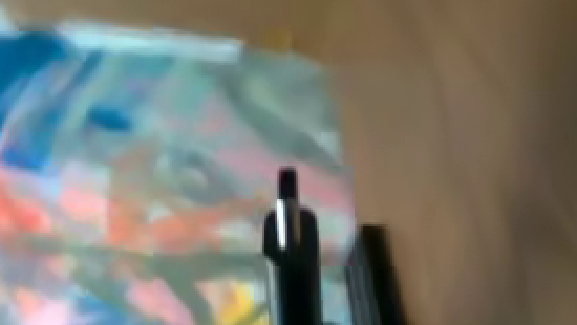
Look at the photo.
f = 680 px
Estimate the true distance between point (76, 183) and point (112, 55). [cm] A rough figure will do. 25 cm
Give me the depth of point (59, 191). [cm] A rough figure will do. 107 cm
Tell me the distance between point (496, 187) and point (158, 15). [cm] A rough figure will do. 57 cm
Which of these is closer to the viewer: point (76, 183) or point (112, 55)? point (112, 55)
